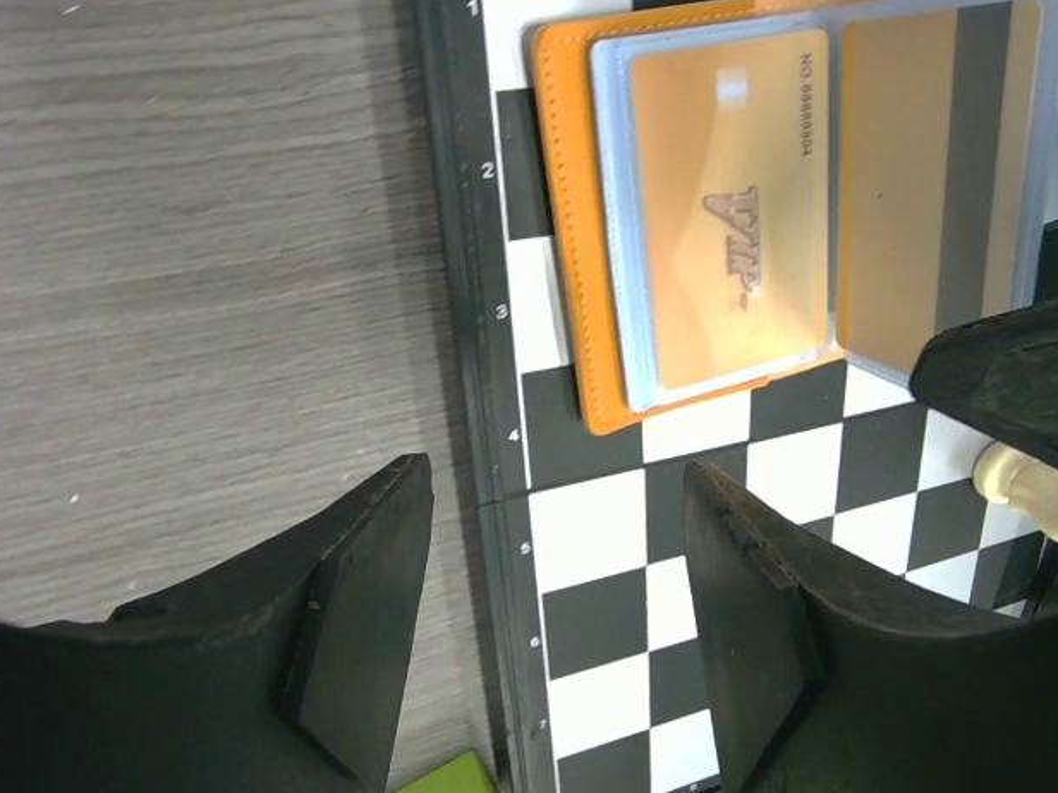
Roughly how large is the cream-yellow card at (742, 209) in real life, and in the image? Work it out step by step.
Real size ~ 8.5 cm
Opposite edges: (727, 43), (757, 366)
Apparent size = sqrt((757 - 727)**2 + (366 - 43)**2) = 324 px
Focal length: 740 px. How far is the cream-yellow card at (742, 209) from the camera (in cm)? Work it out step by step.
Distance from the camera = focal length * real size / apparent size = 740 * 8.5 / 324 = 19.4 cm
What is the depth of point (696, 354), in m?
0.20
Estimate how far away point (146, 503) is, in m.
0.20
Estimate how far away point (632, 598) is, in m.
0.24
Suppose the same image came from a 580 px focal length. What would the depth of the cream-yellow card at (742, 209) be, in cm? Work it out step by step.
Distance from the camera = focal length * real size / apparent size = 580 * 8.5 / 324 = 15.2 cm
